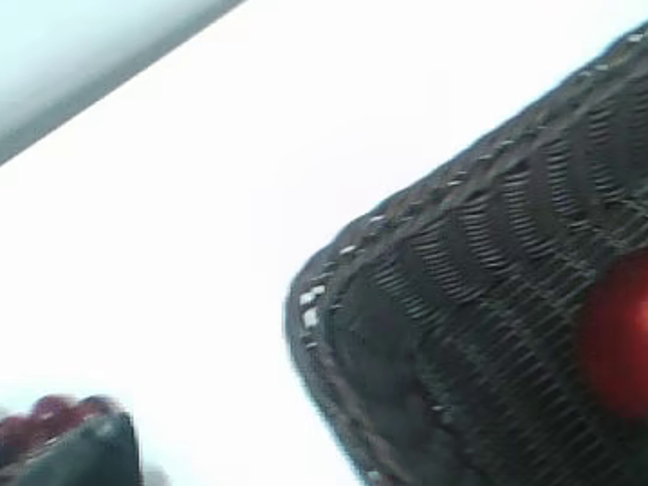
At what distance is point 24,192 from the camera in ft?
1.25

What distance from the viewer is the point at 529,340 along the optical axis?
0.36 m

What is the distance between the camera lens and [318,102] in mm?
391

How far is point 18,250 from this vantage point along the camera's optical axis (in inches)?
14.80

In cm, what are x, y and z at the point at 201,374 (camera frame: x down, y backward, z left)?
(5.4, -36.3, 5.0)

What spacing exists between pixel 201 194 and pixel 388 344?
103 millimetres

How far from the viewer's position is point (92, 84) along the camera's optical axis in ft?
1.44

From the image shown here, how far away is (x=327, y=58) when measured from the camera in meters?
0.40

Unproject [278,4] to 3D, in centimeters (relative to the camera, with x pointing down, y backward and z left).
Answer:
(-10.8, -40.6, 2.0)

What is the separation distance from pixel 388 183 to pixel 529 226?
6.3 cm

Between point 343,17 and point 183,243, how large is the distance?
0.412ft

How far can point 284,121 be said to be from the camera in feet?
1.28

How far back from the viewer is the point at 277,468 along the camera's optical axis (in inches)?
13.93

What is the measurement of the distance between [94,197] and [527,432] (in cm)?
20.6

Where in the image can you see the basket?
(401, 230)
